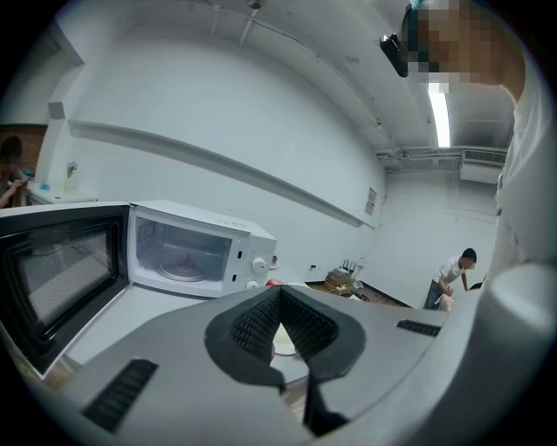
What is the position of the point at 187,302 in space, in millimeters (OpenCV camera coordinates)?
(-274, 239, 314)

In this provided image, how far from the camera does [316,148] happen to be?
1585 mm

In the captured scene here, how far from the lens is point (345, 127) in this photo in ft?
5.832

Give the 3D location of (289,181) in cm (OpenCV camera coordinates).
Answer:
(12.7, -49.0, 149.0)

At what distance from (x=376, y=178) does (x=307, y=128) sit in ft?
6.878

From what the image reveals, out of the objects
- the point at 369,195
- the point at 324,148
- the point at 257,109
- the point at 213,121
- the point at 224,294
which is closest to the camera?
the point at 224,294

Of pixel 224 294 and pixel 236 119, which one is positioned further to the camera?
pixel 236 119

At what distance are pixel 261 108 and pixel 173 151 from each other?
40.39 inches

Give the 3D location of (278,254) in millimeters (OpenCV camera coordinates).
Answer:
(6, 434, 1783)

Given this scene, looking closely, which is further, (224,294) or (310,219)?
(310,219)

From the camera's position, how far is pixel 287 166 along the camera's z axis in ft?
4.740

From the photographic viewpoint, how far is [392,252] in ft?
7.803

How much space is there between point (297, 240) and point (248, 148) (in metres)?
1.334

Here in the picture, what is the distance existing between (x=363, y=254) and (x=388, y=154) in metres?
2.342

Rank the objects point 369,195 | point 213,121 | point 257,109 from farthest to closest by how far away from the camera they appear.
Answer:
point 369,195 > point 257,109 > point 213,121

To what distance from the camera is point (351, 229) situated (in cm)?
243.3

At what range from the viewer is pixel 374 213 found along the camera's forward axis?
2631mm

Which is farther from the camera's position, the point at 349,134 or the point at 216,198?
the point at 349,134

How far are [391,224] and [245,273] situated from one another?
3.518 metres

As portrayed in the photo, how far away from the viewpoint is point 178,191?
1110mm

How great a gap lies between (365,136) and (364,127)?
0.288m

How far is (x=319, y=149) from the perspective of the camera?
1.612m

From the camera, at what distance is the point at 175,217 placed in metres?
0.286
